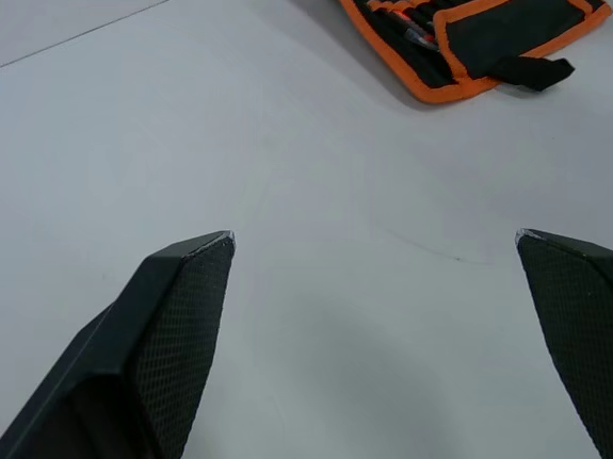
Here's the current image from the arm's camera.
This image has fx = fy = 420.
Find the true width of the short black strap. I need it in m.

0.019

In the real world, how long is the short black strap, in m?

0.048

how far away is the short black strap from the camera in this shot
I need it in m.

0.258

